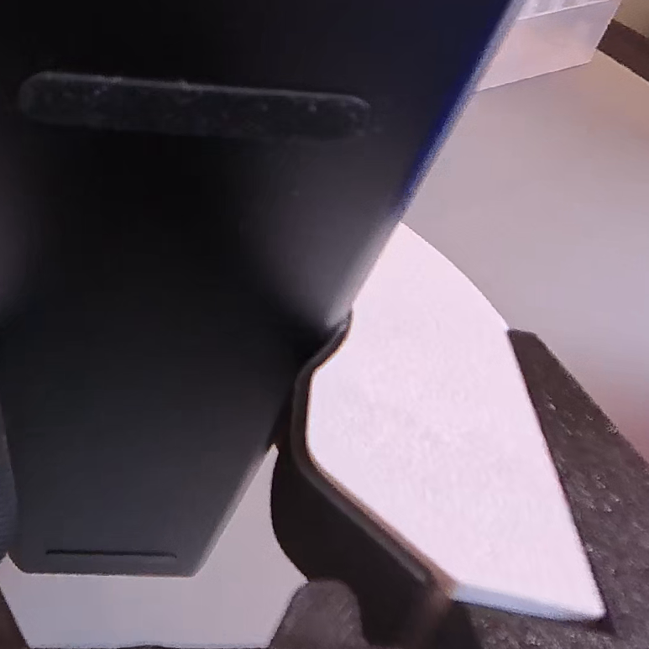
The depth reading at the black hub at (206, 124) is 6 cm.
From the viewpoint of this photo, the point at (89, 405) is 9 cm away.
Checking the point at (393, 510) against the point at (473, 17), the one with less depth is the point at (473, 17).
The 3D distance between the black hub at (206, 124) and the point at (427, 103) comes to 2 cm.
